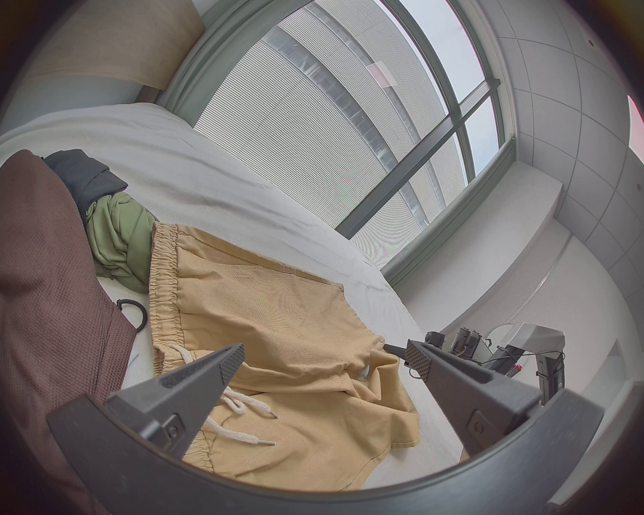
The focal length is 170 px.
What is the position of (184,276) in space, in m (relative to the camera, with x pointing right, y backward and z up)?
(-0.142, -0.150, -0.019)

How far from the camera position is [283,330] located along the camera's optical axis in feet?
0.727

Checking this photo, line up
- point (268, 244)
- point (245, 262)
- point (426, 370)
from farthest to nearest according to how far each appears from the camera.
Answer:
point (268, 244) > point (245, 262) > point (426, 370)

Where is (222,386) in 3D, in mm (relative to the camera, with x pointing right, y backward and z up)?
(-48, -64, -61)

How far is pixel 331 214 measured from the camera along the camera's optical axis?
1.443 meters

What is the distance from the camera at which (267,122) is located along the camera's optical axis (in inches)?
33.40

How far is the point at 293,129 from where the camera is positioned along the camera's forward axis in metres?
0.924

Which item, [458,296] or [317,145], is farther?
[458,296]

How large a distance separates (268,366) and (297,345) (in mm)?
42

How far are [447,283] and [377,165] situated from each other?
152.6 centimetres

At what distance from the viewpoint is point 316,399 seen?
0.596 ft

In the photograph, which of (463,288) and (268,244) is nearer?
(268,244)

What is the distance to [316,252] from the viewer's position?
2.067 feet

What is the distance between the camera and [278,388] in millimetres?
158

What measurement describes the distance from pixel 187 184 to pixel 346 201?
125.3 centimetres

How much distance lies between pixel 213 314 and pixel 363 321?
434mm

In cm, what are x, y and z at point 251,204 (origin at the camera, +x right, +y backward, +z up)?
(-22.1, -51.2, 17.0)

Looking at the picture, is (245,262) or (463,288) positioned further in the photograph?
(463,288)

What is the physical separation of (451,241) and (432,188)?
0.772 m

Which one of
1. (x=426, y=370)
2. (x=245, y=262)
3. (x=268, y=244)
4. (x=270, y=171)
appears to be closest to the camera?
(x=426, y=370)

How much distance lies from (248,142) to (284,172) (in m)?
0.304

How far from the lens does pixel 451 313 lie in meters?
1.618

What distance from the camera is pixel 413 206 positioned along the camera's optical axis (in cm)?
156.0
